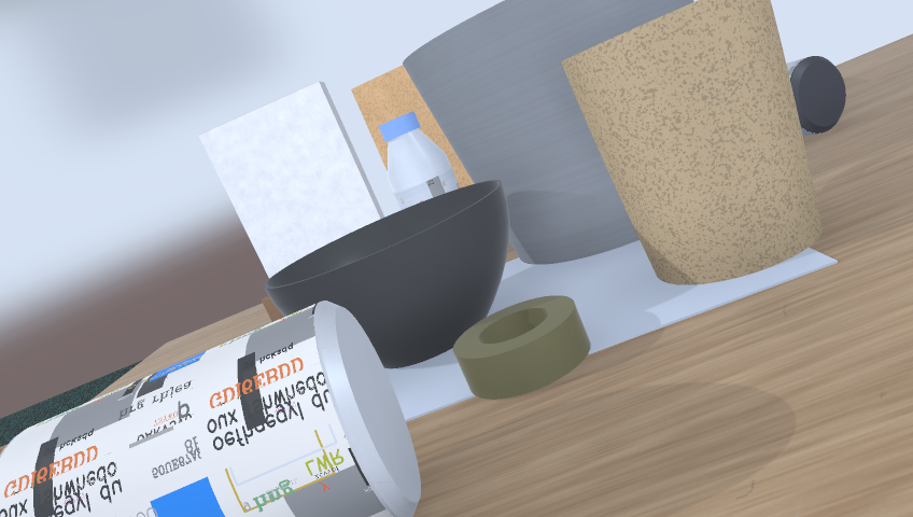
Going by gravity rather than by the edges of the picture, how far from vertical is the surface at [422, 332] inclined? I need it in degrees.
37
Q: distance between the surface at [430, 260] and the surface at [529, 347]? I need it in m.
0.071
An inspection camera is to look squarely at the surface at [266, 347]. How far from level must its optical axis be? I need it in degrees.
68
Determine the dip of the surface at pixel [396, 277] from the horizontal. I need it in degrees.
76
